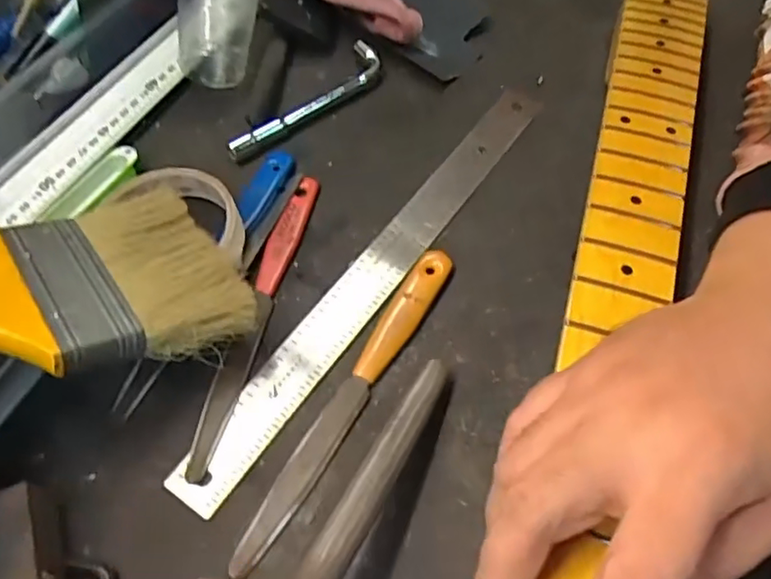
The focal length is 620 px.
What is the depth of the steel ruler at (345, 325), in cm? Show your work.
Edge pixels: (515, 92), (185, 504)
Real size across the line of sight ≈ 30.0 cm
Size in the image = √((515 - 185)² + (504 - 92)²) = 528 px
Distance from the camera = focal length · real size / size in the image = 620 · 30.0 / 528 = 35.2 cm
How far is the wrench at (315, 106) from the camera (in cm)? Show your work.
Edge pixels: (235, 162), (377, 52)
Real size across the line of sight ≈ 11.9 cm
Size in the image = √((377 - 235)² + (162 - 52)²) = 180 px
Distance from the camera = focal length · real size / size in the image = 620 · 11.9 / 180 = 41.0 cm
